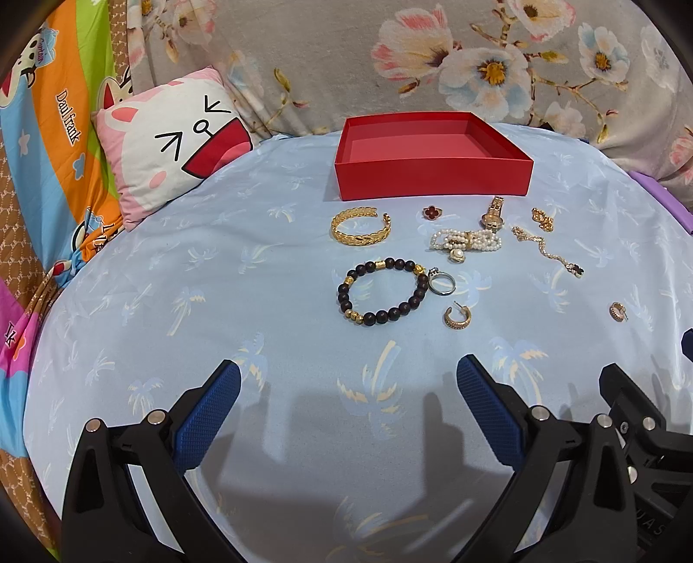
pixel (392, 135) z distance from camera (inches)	17.5
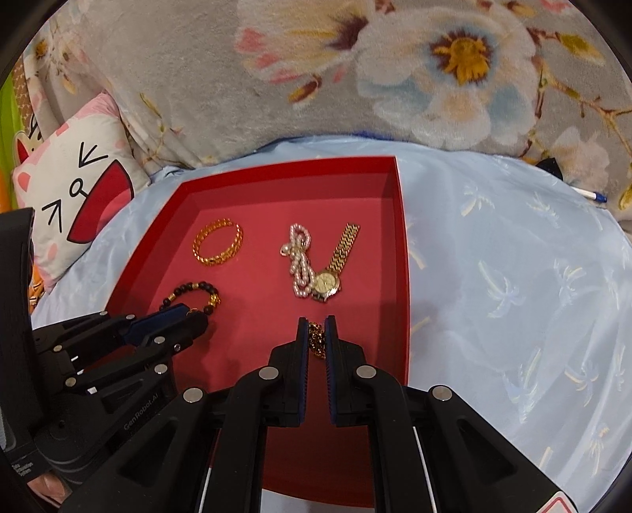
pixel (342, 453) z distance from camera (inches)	4.5
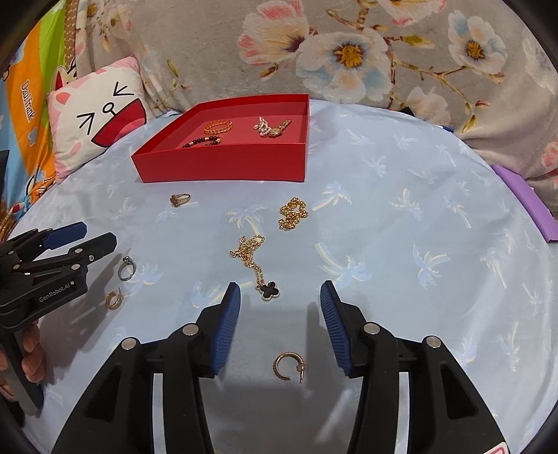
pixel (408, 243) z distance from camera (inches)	6.8
